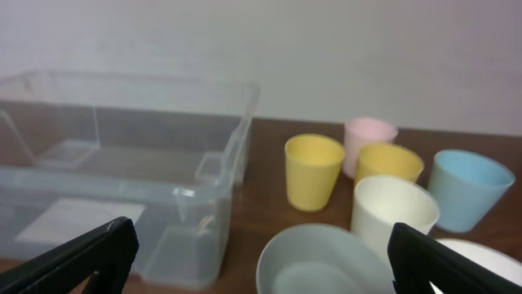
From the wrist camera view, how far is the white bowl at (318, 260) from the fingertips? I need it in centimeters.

approx. 21.7 centimeters

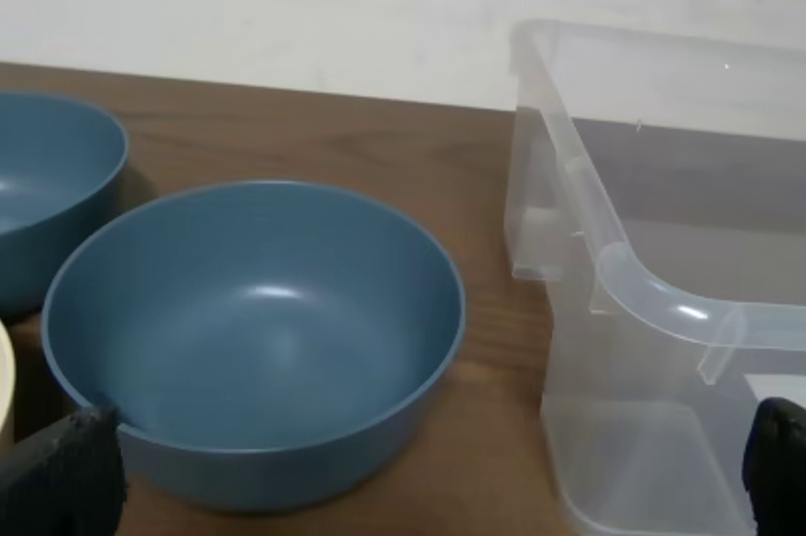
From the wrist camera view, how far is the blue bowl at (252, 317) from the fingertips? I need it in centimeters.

approx. 26.3 centimeters

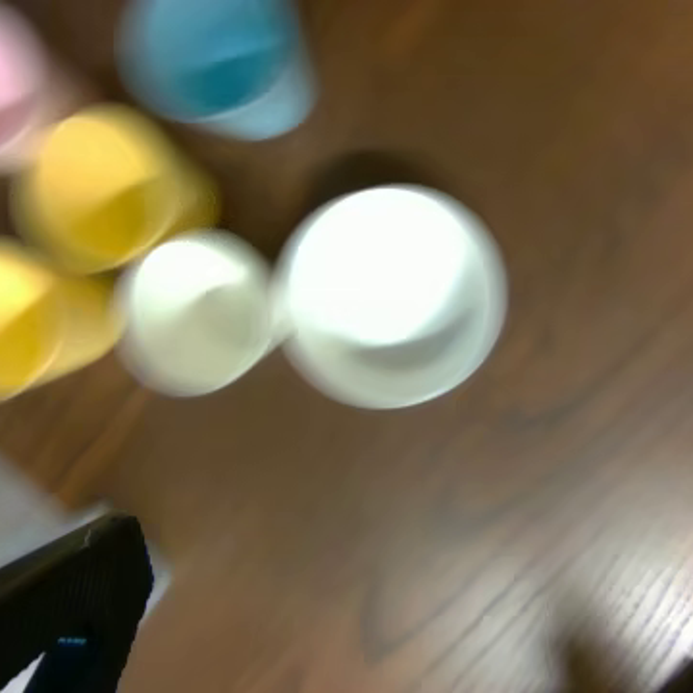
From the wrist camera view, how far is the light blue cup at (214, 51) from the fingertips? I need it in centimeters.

approx. 32.6 centimeters

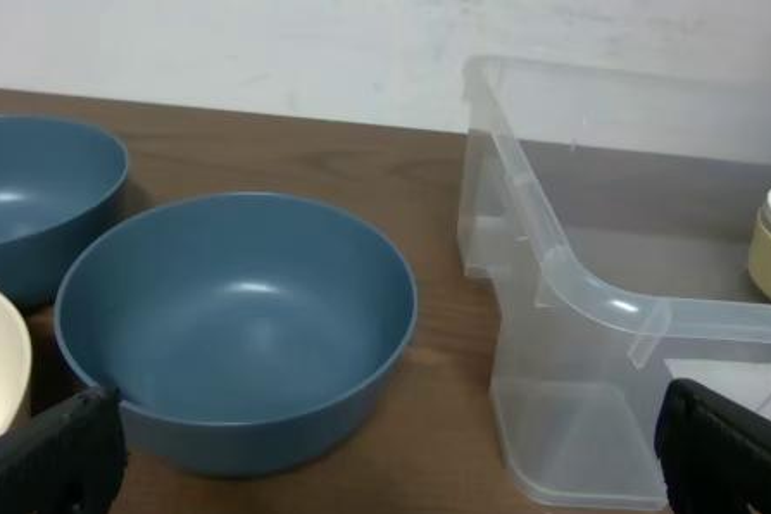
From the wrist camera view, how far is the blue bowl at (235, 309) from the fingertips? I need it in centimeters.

approx. 26.3 centimeters

